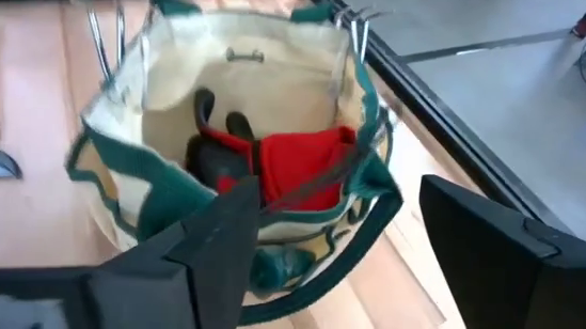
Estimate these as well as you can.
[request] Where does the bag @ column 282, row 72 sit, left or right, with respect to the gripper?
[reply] left
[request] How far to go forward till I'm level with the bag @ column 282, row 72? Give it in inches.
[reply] 6.8
